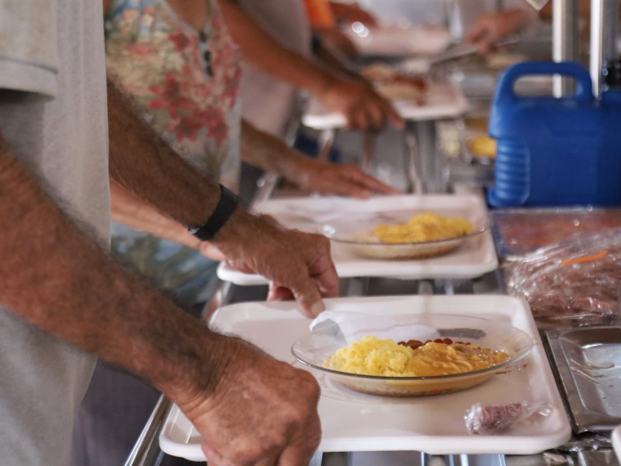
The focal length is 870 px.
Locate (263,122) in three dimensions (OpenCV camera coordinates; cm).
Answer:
(-16, -37, 290)

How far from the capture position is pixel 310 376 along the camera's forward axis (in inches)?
32.2

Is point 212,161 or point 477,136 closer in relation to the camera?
point 212,161

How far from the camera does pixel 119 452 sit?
6.03 feet

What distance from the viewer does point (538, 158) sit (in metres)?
1.72

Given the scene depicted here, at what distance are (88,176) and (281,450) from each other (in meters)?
0.38

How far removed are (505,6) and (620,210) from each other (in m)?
3.27

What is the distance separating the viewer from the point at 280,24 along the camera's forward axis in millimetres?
3024

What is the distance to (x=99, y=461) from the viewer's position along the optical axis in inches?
73.2

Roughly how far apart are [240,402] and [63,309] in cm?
18

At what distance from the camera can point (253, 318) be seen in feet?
4.05

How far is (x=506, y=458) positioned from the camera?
33.2 inches

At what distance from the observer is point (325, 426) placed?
34.5 inches

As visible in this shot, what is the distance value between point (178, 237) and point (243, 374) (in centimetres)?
68

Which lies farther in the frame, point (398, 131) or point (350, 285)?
point (398, 131)

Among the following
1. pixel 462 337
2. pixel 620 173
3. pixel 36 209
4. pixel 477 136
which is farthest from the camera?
pixel 477 136

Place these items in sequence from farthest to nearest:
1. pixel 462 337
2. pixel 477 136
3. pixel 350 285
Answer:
1. pixel 477 136
2. pixel 350 285
3. pixel 462 337

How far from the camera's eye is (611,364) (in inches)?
40.8

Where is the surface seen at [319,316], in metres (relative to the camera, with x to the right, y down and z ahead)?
(0.01, 0.11, 1.11)

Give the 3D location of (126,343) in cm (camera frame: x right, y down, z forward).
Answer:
(-16, 10, 76)

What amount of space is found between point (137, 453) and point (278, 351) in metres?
0.26

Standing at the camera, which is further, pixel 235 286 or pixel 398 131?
pixel 398 131

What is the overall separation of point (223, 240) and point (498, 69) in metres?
2.56
